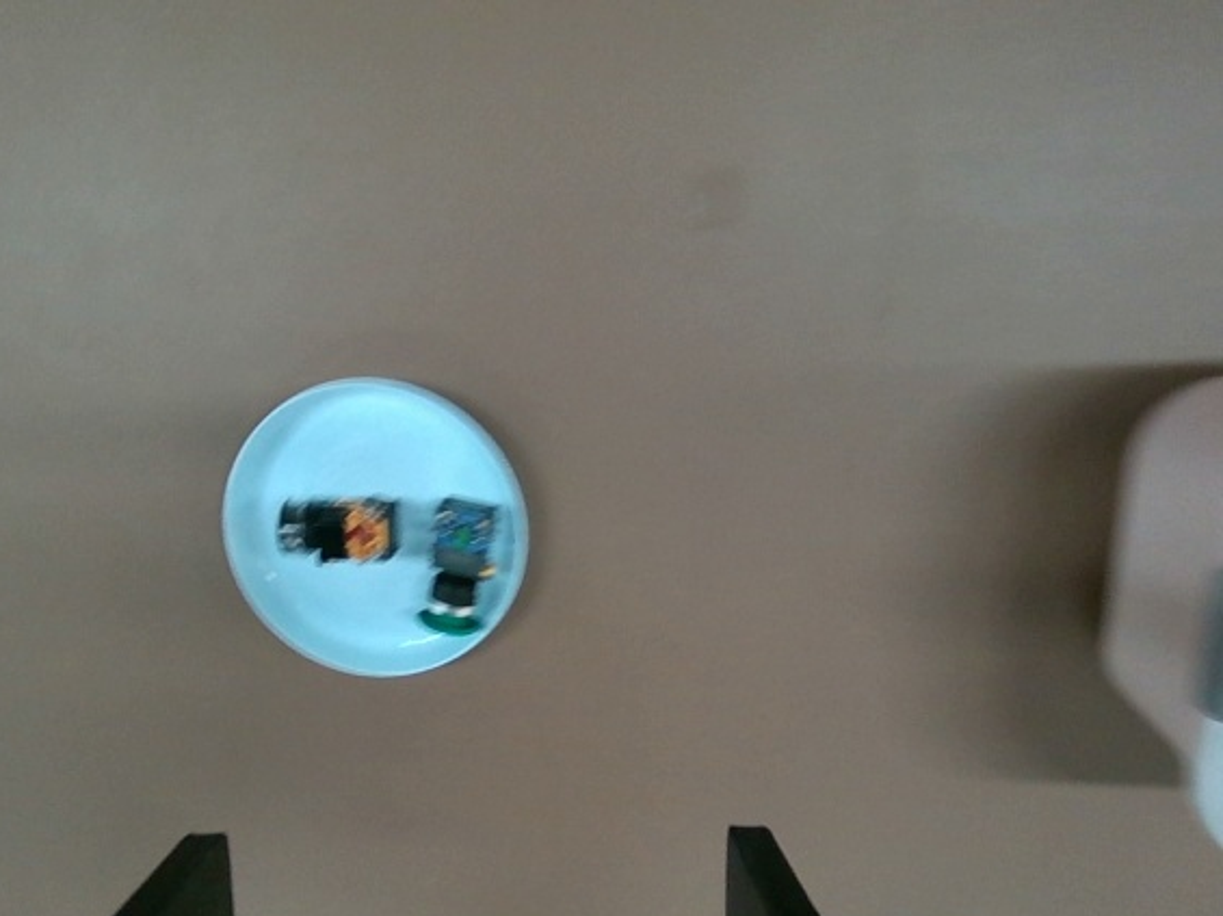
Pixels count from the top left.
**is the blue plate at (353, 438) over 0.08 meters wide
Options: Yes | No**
Yes

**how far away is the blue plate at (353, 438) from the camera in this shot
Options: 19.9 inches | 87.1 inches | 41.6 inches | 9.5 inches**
19.9 inches

